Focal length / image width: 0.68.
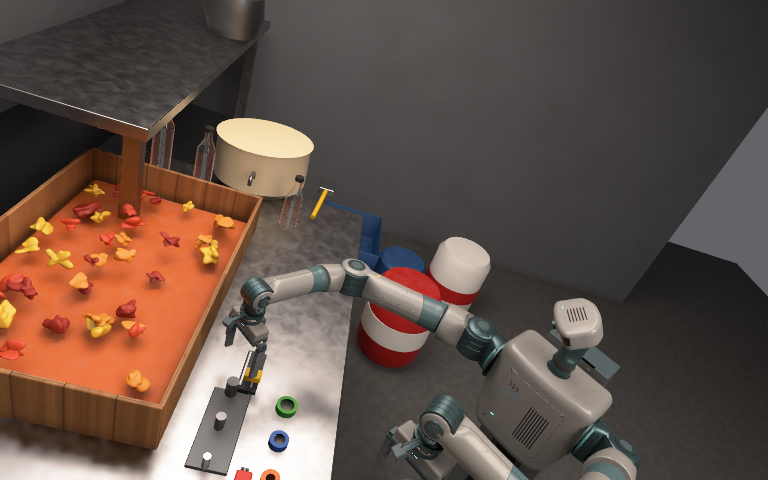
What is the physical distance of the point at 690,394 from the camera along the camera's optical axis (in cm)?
387.9

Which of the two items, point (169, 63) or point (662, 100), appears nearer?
point (169, 63)

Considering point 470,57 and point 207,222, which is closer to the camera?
point 207,222

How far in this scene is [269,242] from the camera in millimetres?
2240

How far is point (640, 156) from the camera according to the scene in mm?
3941

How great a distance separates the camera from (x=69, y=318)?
153.8 cm

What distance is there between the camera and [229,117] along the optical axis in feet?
11.967

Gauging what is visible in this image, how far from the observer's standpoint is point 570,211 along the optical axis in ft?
13.801

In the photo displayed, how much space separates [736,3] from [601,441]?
3.327 meters

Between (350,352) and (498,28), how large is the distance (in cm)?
231.4

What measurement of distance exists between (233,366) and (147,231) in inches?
26.57

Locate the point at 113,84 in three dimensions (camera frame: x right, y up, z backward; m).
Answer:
(-0.989, 0.569, -1.919)

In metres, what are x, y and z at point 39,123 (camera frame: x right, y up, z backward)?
(-1.935, 0.654, -2.946)

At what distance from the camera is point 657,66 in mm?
3589

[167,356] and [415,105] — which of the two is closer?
[167,356]

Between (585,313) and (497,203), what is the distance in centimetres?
290.5

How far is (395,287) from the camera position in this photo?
1.620 m

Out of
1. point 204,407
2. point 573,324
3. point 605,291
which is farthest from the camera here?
point 605,291

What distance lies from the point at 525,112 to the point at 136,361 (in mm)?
3135

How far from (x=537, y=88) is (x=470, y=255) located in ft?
4.206

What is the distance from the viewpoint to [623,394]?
142.59 inches

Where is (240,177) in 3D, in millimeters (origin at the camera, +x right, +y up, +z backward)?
(-646, 281, -2361)

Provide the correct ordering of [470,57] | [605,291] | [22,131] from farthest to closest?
[605,291] → [470,57] → [22,131]
